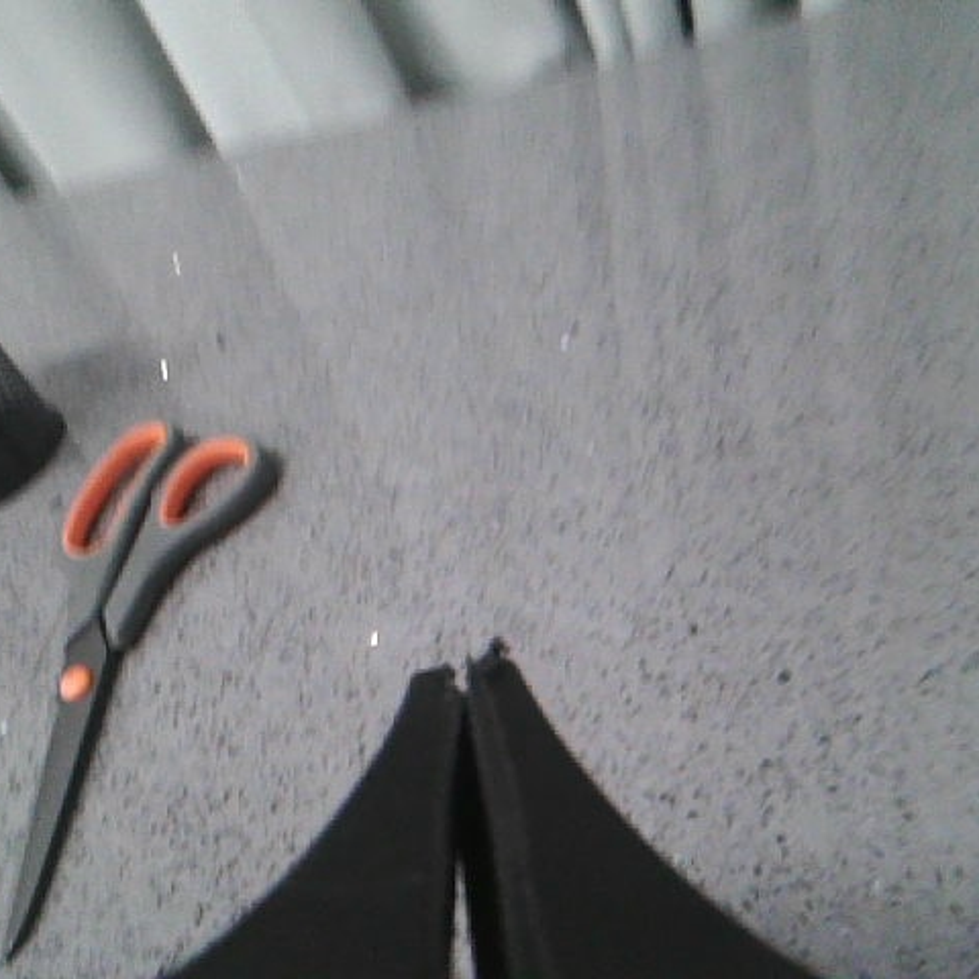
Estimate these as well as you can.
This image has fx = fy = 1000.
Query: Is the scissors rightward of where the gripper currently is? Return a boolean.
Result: false
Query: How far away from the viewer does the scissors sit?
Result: The scissors lies at roughly 34.8 cm from the camera.
